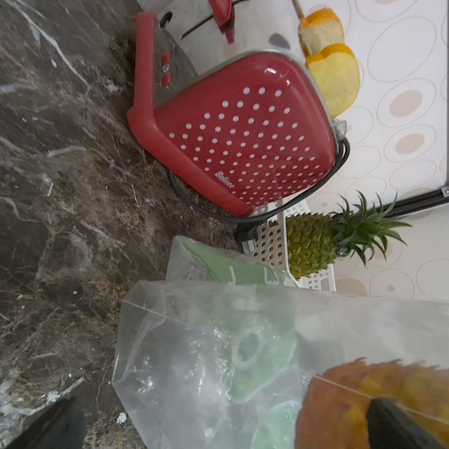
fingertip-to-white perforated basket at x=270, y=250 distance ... 0.401 meters
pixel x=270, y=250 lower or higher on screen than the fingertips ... higher
